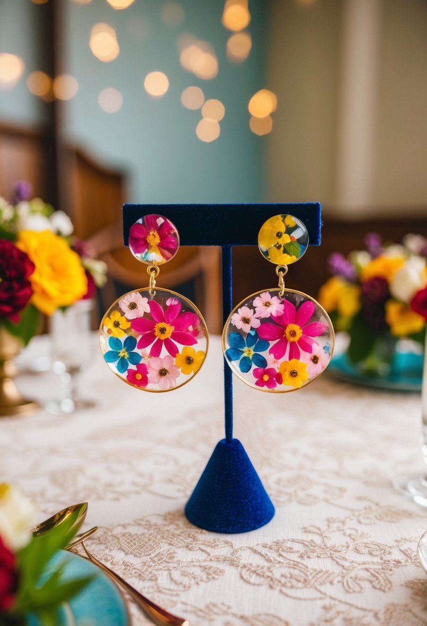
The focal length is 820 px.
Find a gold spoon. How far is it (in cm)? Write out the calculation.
Location: (61, 519)
Edge pixels: (31, 532), (87, 508)
Size in pixels = sqrt((87 - 31)^2 + (532 - 508)^2) = 61 px
True size ≈ 3.0 cm
Depth = focal length * true size / size in pixels = 820 * 3.0 / 61 = 40.3 cm
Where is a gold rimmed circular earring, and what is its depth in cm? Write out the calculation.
Location: (278, 321)
Edge pixels: (275, 391), (285, 214)
Size in pixels = sqrt((285 - 275)^2 + (391 - 214)^2) = 177 px
True size ≈ 8.7 cm
Depth = focal length * true size / size in pixels = 820 * 8.7 / 177 = 40.3 cm
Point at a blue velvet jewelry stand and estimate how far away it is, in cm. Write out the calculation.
Location: (228, 460)
Edge pixels: (223, 205), (230, 530)
Size in pixels = sqrt((230 - 223)^2 + (530 - 205)^2) = 325 px
True size ≈ 16.4 cm
Depth = focal length * true size / size in pixels = 820 * 16.4 / 325 = 41.4 cm
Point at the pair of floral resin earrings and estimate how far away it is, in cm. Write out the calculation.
Location: (250, 329)
Edge pixels: (101, 322), (330, 322)
Size in pixels = 330 - 101 = 229 px
True size ≈ 11.3 cm
Depth = focal length * true size / size in pixels = 820 * 11.3 / 229 = 40.5 cm
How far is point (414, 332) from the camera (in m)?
0.63
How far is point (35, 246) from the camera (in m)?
0.55
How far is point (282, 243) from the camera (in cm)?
39.3
